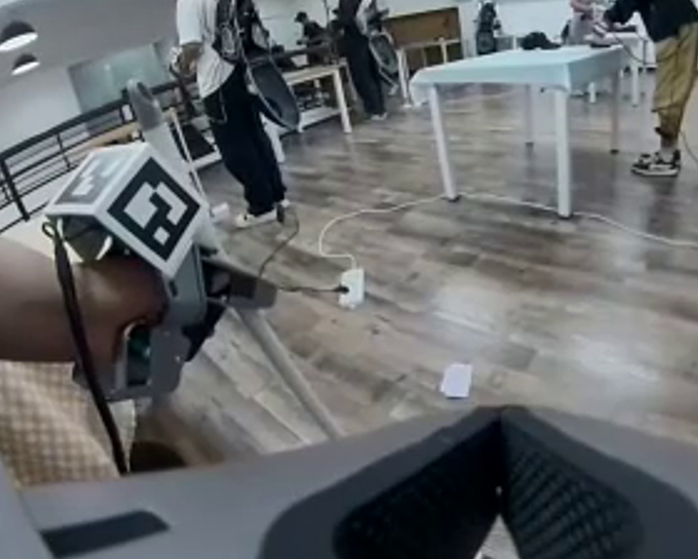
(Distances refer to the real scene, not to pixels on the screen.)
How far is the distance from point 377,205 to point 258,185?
75.7cm

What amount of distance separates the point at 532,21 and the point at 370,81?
10.541 feet

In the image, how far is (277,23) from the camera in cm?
593.6

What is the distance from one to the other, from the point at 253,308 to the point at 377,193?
218.4 cm

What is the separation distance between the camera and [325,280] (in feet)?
5.849

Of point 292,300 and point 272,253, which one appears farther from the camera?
point 272,253

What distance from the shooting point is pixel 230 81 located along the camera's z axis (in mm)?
2069

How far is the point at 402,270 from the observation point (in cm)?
164.8

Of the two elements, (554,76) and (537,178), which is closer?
(554,76)

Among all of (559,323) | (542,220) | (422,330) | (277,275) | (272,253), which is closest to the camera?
(559,323)

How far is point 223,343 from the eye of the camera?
1639 millimetres

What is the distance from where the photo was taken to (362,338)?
1.397 meters

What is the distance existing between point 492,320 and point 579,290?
13.71 inches

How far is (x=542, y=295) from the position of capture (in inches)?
48.65

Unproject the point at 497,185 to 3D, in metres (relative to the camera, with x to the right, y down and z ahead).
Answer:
(0.856, -0.553, 2.070)

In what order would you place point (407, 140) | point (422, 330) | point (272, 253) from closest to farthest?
point (422, 330)
point (272, 253)
point (407, 140)

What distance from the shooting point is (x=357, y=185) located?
2655 millimetres

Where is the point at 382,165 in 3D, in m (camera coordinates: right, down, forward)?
(0.231, -0.875, 2.894)

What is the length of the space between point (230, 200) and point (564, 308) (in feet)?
8.777

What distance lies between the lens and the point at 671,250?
3.734 feet

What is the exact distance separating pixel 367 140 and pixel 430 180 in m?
1.410

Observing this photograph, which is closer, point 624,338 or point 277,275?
point 624,338

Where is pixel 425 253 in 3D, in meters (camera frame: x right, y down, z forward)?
(0.338, -0.116, 1.712)
